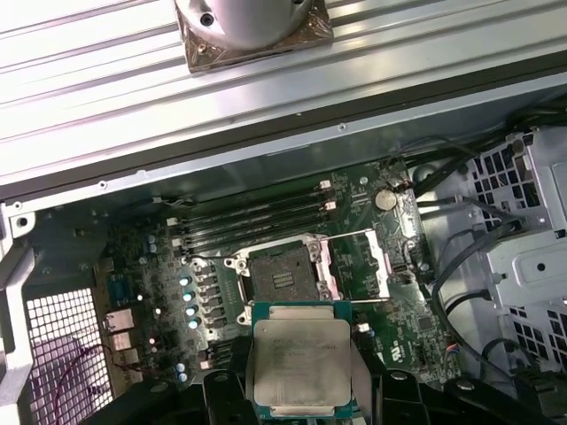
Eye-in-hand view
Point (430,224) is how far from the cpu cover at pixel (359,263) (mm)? 85 mm.
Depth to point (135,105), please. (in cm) 37.6 cm.
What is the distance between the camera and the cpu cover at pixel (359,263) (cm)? 33.6 cm.
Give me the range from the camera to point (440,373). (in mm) 327 mm.
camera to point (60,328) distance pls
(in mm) 255 mm.
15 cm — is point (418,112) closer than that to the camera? Nope.
